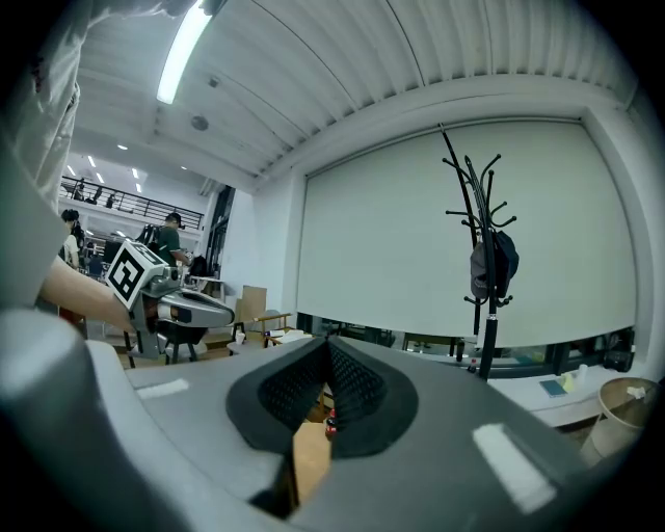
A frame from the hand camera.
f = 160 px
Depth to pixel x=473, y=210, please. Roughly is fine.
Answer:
0.9m.
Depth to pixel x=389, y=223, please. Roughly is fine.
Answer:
1.3m.
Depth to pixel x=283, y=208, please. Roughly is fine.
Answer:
1.9m.
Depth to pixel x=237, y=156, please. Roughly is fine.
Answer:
1.9m.
